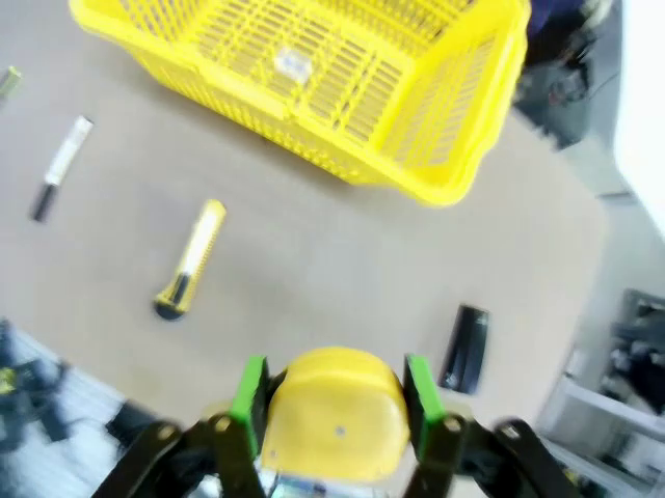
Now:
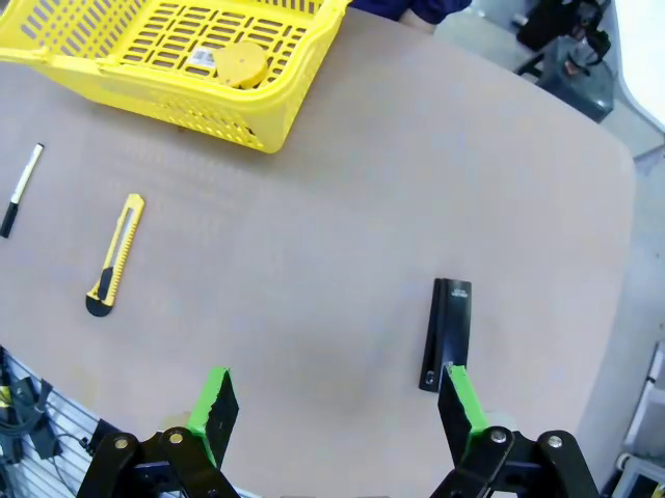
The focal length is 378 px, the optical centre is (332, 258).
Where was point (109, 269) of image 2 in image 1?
[186, 274]
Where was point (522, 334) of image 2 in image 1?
[508, 348]
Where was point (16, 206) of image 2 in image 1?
[53, 188]
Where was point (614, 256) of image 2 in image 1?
[578, 295]
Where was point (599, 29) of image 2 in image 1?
[580, 62]
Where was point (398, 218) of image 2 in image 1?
[441, 253]
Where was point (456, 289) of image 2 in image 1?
[479, 319]
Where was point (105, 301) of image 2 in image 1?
[179, 306]
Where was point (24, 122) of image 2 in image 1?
[61, 87]
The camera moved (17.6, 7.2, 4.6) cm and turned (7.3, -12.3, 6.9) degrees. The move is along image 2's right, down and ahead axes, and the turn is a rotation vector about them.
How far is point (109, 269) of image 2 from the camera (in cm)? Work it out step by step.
Same point in image 1: (186, 274)
Lens distortion: too large to triangulate
Depth by eye ≈ 36.5 cm
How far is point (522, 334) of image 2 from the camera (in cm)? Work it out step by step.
Same point in image 1: (508, 348)
Lens distortion: too large to triangulate
Depth by eye ≈ 38.7 cm
